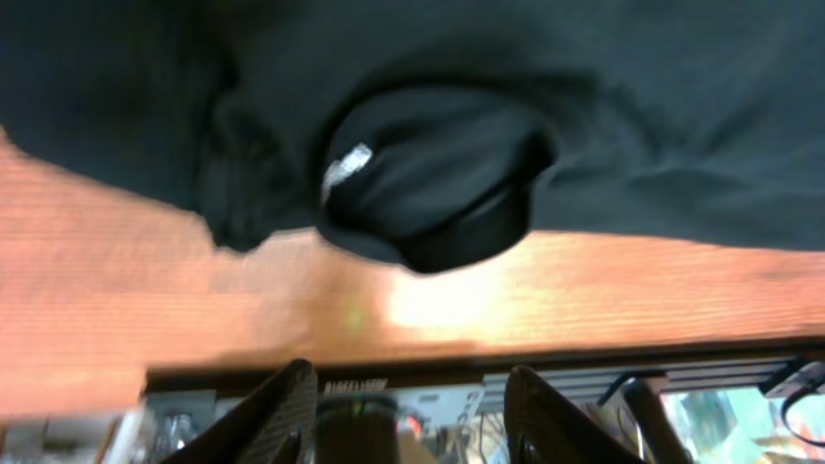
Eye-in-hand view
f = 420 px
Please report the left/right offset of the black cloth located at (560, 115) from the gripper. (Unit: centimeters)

right 6.6 centimeters

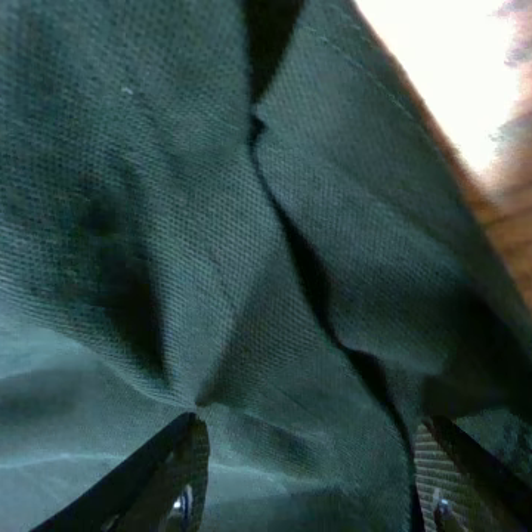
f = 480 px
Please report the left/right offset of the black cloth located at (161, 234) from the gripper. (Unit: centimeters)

left 3.1 centimeters

